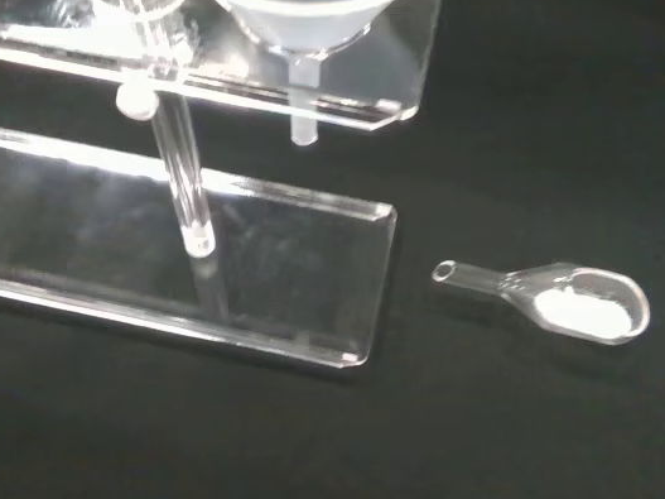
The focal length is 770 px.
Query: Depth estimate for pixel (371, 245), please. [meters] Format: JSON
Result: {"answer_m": 0.417}
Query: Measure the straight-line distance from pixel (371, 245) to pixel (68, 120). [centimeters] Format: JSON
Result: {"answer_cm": 19.3}
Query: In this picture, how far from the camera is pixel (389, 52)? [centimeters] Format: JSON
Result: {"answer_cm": 24.3}
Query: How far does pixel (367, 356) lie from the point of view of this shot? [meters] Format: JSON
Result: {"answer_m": 0.386}
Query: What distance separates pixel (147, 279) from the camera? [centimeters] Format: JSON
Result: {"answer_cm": 40.2}
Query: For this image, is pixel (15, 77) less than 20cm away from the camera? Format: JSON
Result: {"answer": false}
